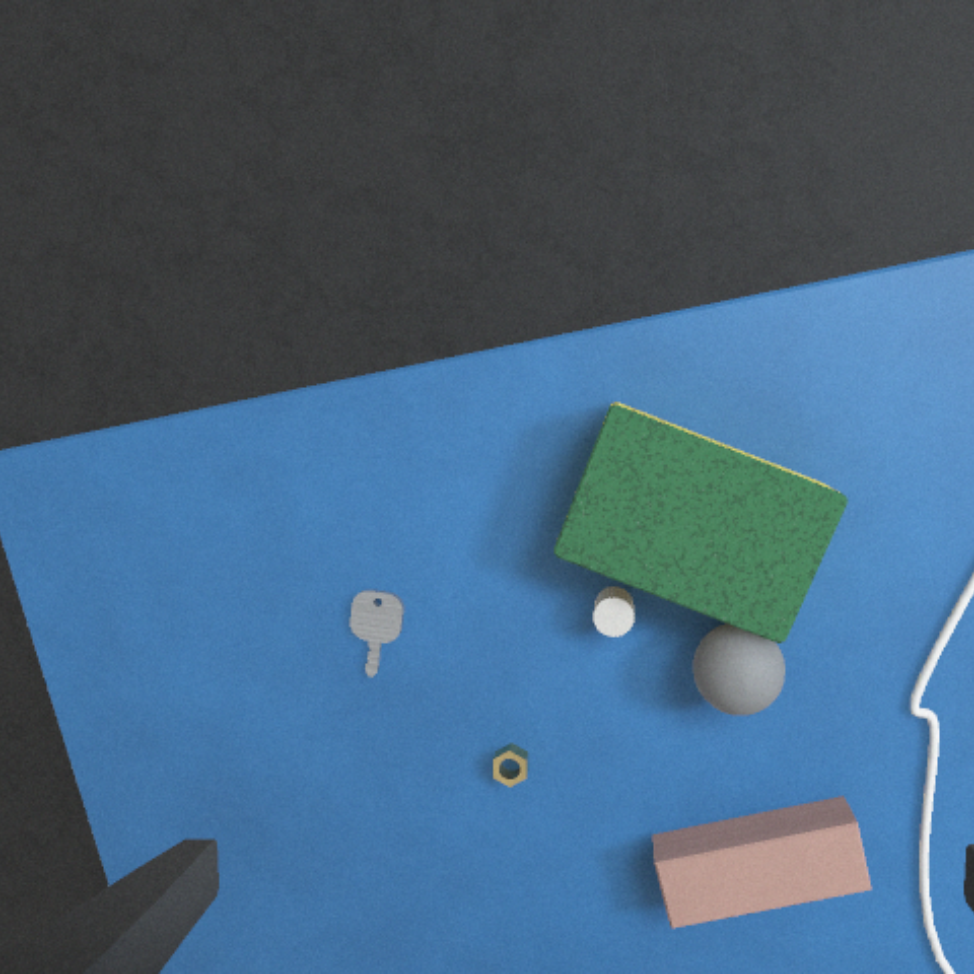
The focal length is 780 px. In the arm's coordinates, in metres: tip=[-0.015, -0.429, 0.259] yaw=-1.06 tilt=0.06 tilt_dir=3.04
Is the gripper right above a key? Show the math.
Key: pixel (376, 621)
Going straight down, the gripper lands at: (611, 539)
Gap right in the image ≈ -0.111 m
Gap up in the image ≈ -0.048 m
Image right, in the arm's axes = (cos(yaw), sin(yaw)) = (cos(-1.06), sin(-1.06)) = (0.489, -0.872)
Image up, in the arm's axes = (-sin(yaw), cos(yaw)) = (0.872, 0.489)
Move = gap right × image right + gap up × image up = -0.111 × (0.489, -0.872) + (-0.048) × (0.872, 0.489) = (-0.096, 0.073) m
Target = tip + move = (-0.015, -0.429) + (-0.096, 0.073) = (-0.111, -0.356) m
Distance to move = √((-0.096)² + 0.073²) = 0.121 m
Lined up (within 0.02 m)? 0.121 ≥ 0.02, so no
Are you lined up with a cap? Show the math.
Cap: pixel (613, 611)
Going straight down, the gripper lands at: (611, 539)
Gap right in the image ≈ 0.001 m
Gap up in the image ≈ -0.036 m
Image right, in the arm's axes = (cos(yaw), sin(yaw)) = (cos(-1.06), sin(-1.06)) = (0.489, -0.872)
Image up, in the arm's axes = (-sin(yaw), cos(yaw)) = (0.872, 0.489)
Move = gap right × image right + gap up × image up = 0.001 × (0.489, -0.872) + (-0.036) × (0.872, 0.489) = (-0.031, -0.018) m
Target = tip + move = (-0.015, -0.429) + (-0.031, -0.018) = (-0.046, -0.447) m
Distance to move = √((-0.031)² + (-0.018)²) = 0.036 m
Lined up (within 0.02 m)? 0.036 ≥ 0.02, so no
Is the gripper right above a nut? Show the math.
Nut: pixel (508, 774)
Going straight down, the gripper lands at: (611, 539)
Gap right in the image ≈ -0.048 m
Gap up in the image ≈ -0.123 m
Image right, in the arm's axes = (cos(yaw), sin(yaw)) = (cos(-1.06), sin(-1.06)) = (0.489, -0.872)
Image up, in the arm's axes = (-sin(yaw), cos(yaw)) = (0.872, 0.489)
Move = gap right × image right + gap up × image up = -0.048 × (0.489, -0.872) + (-0.123) × (0.872, 0.489) = (-0.131, -0.018) m
Target = tip + move = (-0.015, -0.429) + (-0.131, -0.018) = (-0.146, -0.447) m
Distance to move = √((-0.131)² + (-0.018)²) = 0.132 m
Lined up (within 0.02 m)? 0.132 ≥ 0.02, so no
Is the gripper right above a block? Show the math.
Block: pixel (759, 861)
Going straight down, the gripper lands at: (611, 539)
Gap right in the image ≈ 0.069 m
Gap up in the image ≈ -0.150 m
Image right, in the arm's axes = (cos(yaw), sin(yaw)) = (cos(-1.06), sin(-1.06)) = (0.489, -0.872)
Image up, in the arm's axes = (-sin(yaw), cos(yaw)) = (0.872, 0.489)
Move = gap right × image right + gap up × image up = 0.069 × (0.489, -0.872) + (-0.150) × (0.872, 0.489) = (-0.097, -0.134) m
Target = tip + move = (-0.015, -0.429) + (-0.097, -0.134) = (-0.112, -0.563) m
Distance to move = √((-0.097)² + (-0.134)²) = 0.165 m
Lined up (within 0.02 m)? 0.165 ≥ 0.02, so no
